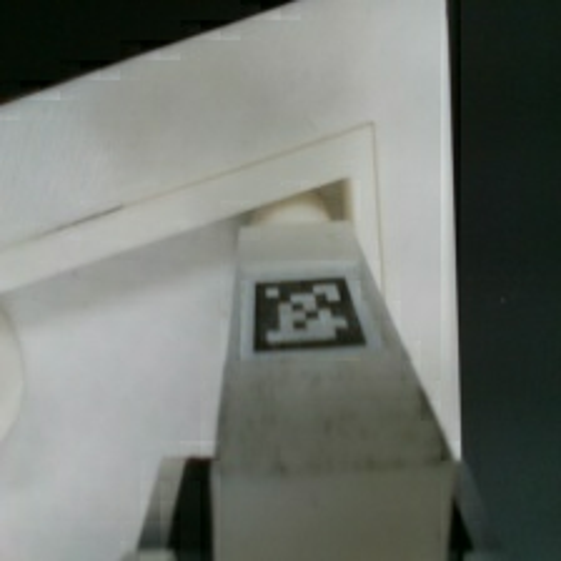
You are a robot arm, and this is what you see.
<question>Tell me the distance from the camera to point [21, 176]. Answer in meters. Digits only.</question>
<answer>0.105</answer>
<question>Who is nearer to the camera, point [406, 186] or point [38, 374]?</question>
<answer>point [406, 186]</answer>
<question>Checking: how far is point [58, 174] from my camera right now (meters)? Digits only.</question>
<answer>0.105</answer>
<question>What is the depth value of point [146, 91] (meters)? Digits only.</question>
<answer>0.102</answer>
<question>How far into the scene is point [339, 46], counting from the camera (meters)? Digits only.</question>
<answer>0.102</answer>
<question>What's the z-distance of point [149, 489] from the camera (meters)? Digits only.</question>
<answer>0.154</answer>
<question>need distance point [406, 186] to point [339, 46]
Answer in meters. Digits only.</question>
<answer>0.028</answer>
